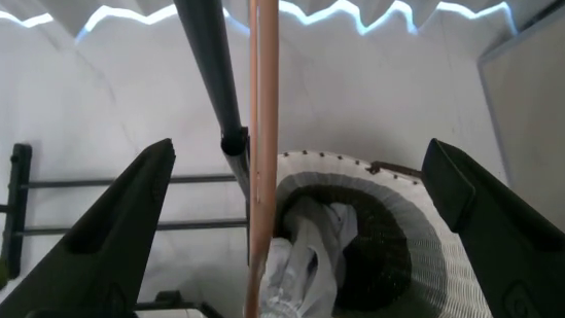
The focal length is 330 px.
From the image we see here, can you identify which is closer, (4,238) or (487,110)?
(4,238)

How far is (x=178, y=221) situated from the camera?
1035mm

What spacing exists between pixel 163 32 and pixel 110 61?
20.3 centimetres

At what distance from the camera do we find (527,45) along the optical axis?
104.8 centimetres

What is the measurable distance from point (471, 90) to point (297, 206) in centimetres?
78.1

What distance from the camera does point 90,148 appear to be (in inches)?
41.66

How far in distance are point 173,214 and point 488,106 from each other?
44.90 inches

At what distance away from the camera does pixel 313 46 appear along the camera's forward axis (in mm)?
1172

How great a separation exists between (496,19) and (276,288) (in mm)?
1290

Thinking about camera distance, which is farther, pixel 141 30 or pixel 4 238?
pixel 141 30

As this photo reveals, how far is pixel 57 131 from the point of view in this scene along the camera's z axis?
1.061 metres

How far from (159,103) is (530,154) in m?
1.205

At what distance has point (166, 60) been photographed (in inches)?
44.35

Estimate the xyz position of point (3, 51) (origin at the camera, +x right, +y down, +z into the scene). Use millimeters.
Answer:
(-948, -364, 1091)

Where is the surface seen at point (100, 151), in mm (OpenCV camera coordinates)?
(-591, -23, 1058)

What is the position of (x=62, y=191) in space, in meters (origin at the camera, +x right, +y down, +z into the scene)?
(-0.697, 0.104, 1.025)

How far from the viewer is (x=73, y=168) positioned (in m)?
1.043

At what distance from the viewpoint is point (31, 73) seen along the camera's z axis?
1.087 metres

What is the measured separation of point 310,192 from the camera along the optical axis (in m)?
0.960

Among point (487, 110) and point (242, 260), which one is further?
point (487, 110)

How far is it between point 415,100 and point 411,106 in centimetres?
2.8
